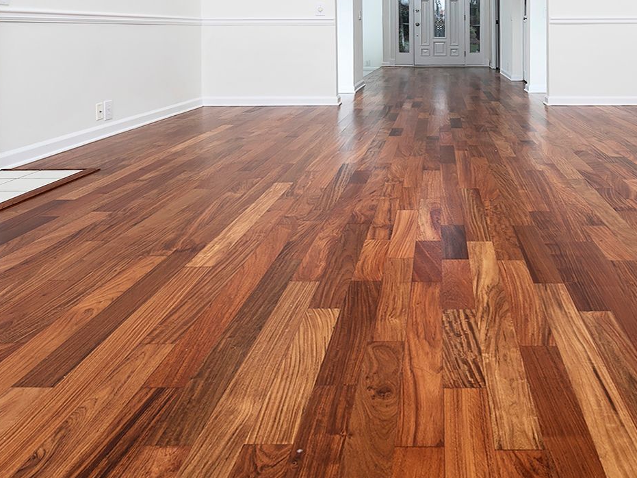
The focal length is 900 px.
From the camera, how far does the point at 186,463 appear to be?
4.54ft

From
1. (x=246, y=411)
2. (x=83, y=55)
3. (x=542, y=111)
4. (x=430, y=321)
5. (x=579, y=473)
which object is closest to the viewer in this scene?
(x=579, y=473)

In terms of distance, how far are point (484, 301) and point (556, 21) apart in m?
6.13

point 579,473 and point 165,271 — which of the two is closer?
point 579,473

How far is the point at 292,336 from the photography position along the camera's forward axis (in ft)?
6.41

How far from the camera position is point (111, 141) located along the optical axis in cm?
561

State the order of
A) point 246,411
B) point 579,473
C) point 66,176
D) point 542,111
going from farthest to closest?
point 542,111 → point 66,176 → point 246,411 → point 579,473

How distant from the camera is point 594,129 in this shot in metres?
5.86

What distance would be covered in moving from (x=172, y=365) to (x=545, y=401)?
72 cm

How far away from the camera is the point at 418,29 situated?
18.0 m

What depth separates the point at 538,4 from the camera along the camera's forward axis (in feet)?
29.2

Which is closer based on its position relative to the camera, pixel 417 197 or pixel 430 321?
pixel 430 321

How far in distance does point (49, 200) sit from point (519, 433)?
8.76 ft

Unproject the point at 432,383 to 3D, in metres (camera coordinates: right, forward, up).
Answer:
(0.21, 1.65, -0.26)

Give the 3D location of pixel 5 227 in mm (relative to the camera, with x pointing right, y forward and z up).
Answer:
(-1041, 3184, 45)

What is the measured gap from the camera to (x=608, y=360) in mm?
1712

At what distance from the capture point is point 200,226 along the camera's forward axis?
3.12 meters

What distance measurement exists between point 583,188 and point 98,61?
10.9 ft

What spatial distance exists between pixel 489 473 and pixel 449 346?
568mm

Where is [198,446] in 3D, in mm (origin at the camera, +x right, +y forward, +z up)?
(-181, 1444, -319)

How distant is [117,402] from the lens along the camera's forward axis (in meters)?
1.63

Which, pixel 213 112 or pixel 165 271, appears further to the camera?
pixel 213 112

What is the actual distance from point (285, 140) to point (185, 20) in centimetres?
253
